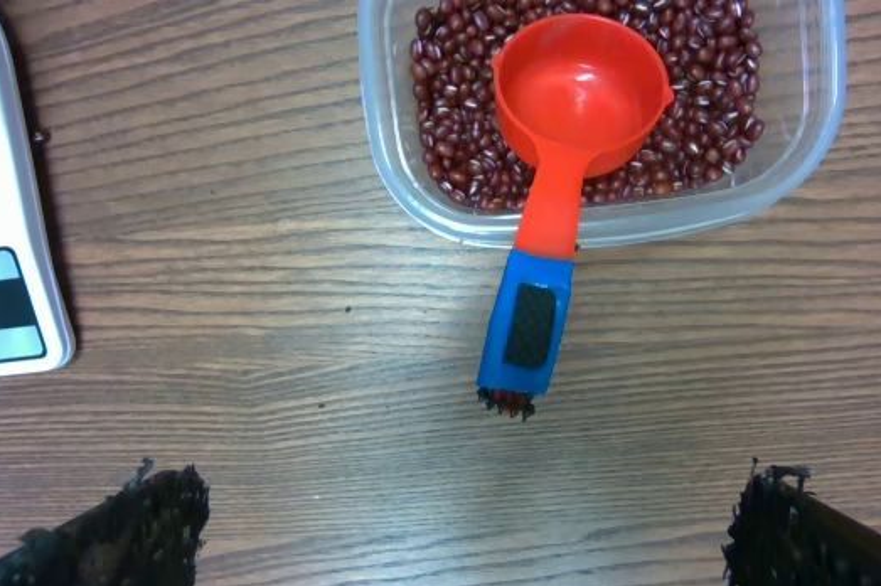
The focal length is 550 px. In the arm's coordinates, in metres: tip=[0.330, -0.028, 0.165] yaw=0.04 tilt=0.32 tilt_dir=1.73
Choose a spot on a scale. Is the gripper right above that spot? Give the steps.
Scale: pixel (5, 329)
Going straight down, the gripper lands at: (486, 387)
Gap right in the picture ~ -0.236 m
Gap up in the picture ~ 0.002 m
Picture right, in the arm's axes = (cos(yaw), sin(yaw)) = (cos(0.04), sin(0.04)) = (0.999, 0.040)
Picture up, in the arm's axes = (-sin(yaw), cos(yaw)) = (-0.040, 0.999)
Move = gap right * picture right + gap up * picture up = -0.236 * (0.999, 0.040) + 0.002 * (-0.040, 0.999) = (-0.236, -0.007) m
Target = tip + move = (0.330, -0.028) + (-0.236, -0.007) = (0.094, -0.035) m
Distance to move = sqrt((-0.236)**2 + (-0.007)**2) = 0.236 m
Lined up (within 0.02 m)? 0.236 >= 0.02, so no
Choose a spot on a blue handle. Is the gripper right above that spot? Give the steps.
Blue handle: pixel (538, 277)
Going straight down, the gripper lands at: (486, 387)
Gap right in the picture ~ 0.016 m
Gap up in the picture ~ 0.033 m
Picture right, in the arm's axes = (cos(yaw), sin(yaw)) = (cos(0.04), sin(0.04)) = (0.999, 0.040)
Picture up, in the arm's axes = (-sin(yaw), cos(yaw)) = (-0.040, 0.999)
Move = gap right * picture right + gap up * picture up = 0.016 * (0.999, 0.040) + 0.033 * (-0.040, 0.999) = (0.015, 0.034) m
Target = tip + move = (0.330, -0.028) + (0.015, 0.034) = (0.345, 0.006) m
Distance to move = sqrt(0.015**2 + 0.034**2) = 0.037 m
Lined up (within 0.02 m)? 0.037 >= 0.02, so no
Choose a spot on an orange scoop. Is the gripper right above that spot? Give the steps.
Orange scoop: pixel (583, 90)
Going straight down, the gripper lands at: (486, 387)
Gap right in the picture ~ 0.037 m
Gap up in the picture ~ 0.108 m
Picture right, in the arm's axes = (cos(yaw), sin(yaw)) = (cos(0.04), sin(0.04)) = (0.999, 0.040)
Picture up, in the arm's axes = (-sin(yaw), cos(yaw)) = (-0.040, 0.999)
Move = gap right * picture right + gap up * picture up = 0.037 * (0.999, 0.040) + 0.108 * (-0.040, 0.999) = (0.033, 0.109) m
Target = tip + move = (0.330, -0.028) + (0.033, 0.109) = (0.363, 0.081) m
Distance to move = sqrt(0.033**2 + 0.109**2) = 0.114 m
Lined up (within 0.02 m)? 0.114 >= 0.02, so no
